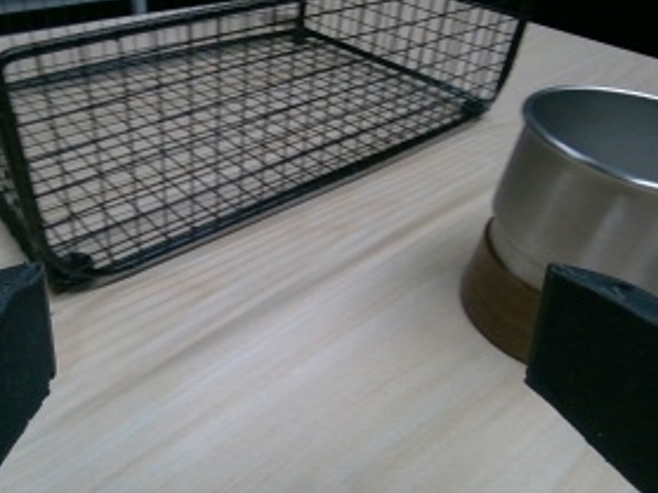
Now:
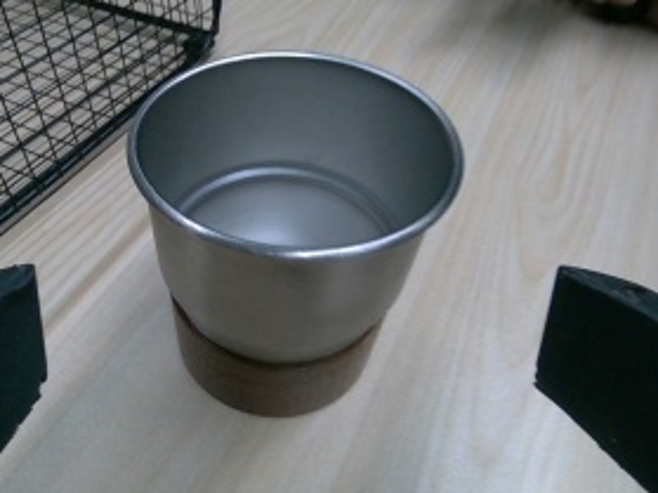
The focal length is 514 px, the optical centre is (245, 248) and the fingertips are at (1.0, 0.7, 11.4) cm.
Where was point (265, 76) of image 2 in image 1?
[609, 105]
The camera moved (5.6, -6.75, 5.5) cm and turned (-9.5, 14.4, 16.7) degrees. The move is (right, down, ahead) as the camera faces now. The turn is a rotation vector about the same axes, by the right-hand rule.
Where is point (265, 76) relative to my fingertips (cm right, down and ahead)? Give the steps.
In image 1: (609, 105)
Lens distortion: small
Corrected for the turn = (609, 105) rotated by (9.5, -14.4, -16.7) degrees = (399, -45)
Parallax in x = 399 - 265 = 134 px
Pixels from centre = 399 - 245 = 154 px
Depth = (focal length * move right - pixels from centre * move ahead) / parallax = (514 * 5.6 - 154 * 5.5) / 134 = (2878.4 - 847) / 134 = 2031.4 / 134 = 15.2 cm
Right of the camera = (x - centre x) * depth / focal length = (265 - 245) * 15.2 / 514 = 0.6 cm
Down from the camera = (y - centre y) * depth / focal length = (76 - 248) * 15.2 / 514 = -5.1 cm
Offset = (right, down, depth) - fingertips = (0.6, -5.1, 15.2) - (1.0, 0.7, 11.4) = (-0.4, -5.8, 3.8) cm
Is that point where the fingertips would close? no
